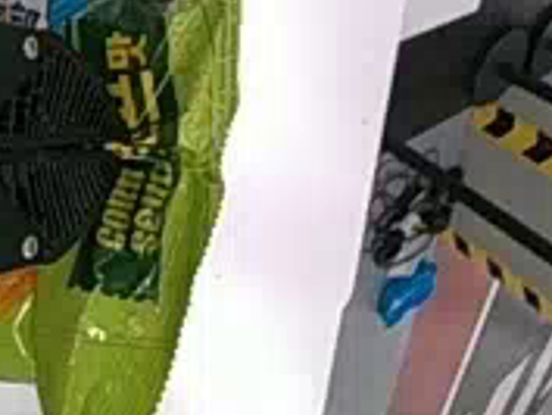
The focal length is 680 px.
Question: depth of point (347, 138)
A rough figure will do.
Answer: 0.7 m

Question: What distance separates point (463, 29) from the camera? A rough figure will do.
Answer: 2.2 m

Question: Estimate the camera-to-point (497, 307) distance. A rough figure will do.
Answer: 4.5 m

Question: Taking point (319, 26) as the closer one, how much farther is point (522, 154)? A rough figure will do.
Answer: 1.9 m

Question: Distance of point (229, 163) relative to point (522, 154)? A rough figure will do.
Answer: 2.1 m

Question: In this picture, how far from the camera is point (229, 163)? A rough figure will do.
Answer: 0.6 m

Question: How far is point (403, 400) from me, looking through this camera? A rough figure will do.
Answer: 4.3 m

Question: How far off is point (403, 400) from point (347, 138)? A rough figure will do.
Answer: 3.9 m

